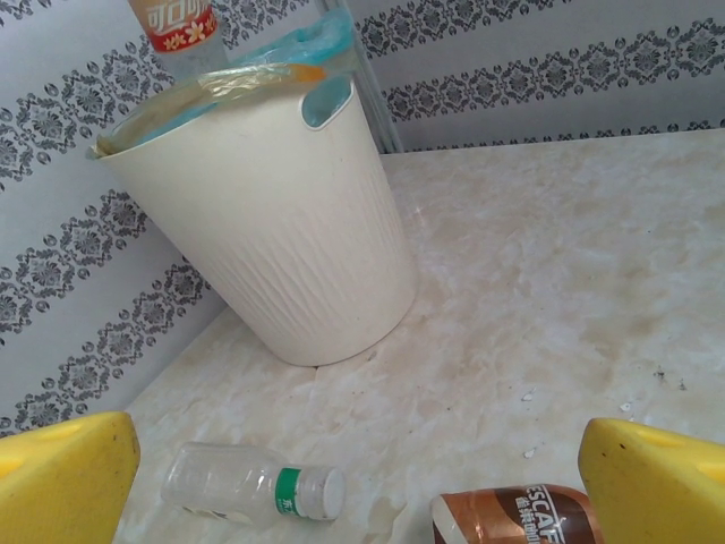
> What is the direct line distance between the surface at (491, 43) and the surface at (523, 354)?
Approx. 0.530 m.
> Guess how far the surface at (523, 354) is from the lens.
Approx. 0.415 m.
> Is the surface at (680, 154) more than 0.3 m from where the picture was taken? Yes or no?
Yes.
> What distance is there between the surface at (122, 406) and the surface at (680, 154)?
Approx. 0.796 m.
> the surface at (252, 217) further from lens than the surface at (122, 406)
Yes or no?
No.
